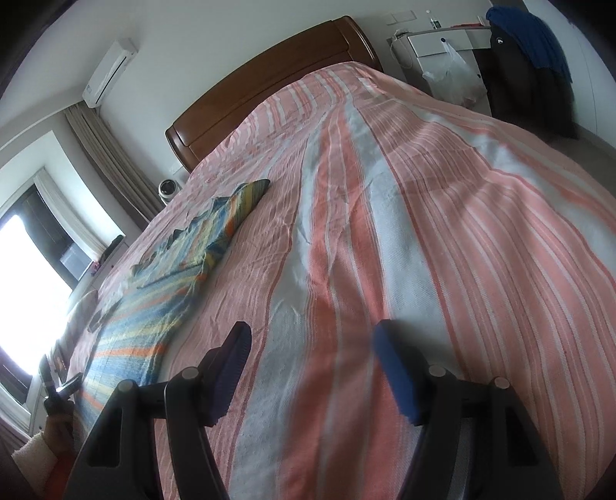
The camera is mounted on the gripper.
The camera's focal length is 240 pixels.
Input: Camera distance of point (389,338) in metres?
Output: Roughly 0.09 m
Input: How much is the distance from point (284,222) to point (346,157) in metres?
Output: Roughly 0.11 m
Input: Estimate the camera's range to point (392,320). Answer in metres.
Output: Roughly 0.10 m
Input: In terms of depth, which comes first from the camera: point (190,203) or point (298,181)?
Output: Point (298,181)
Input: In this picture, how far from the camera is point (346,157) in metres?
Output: Roughly 0.26 m
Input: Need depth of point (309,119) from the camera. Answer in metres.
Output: Roughly 0.77 m
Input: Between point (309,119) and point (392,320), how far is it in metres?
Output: Roughly 0.88 m
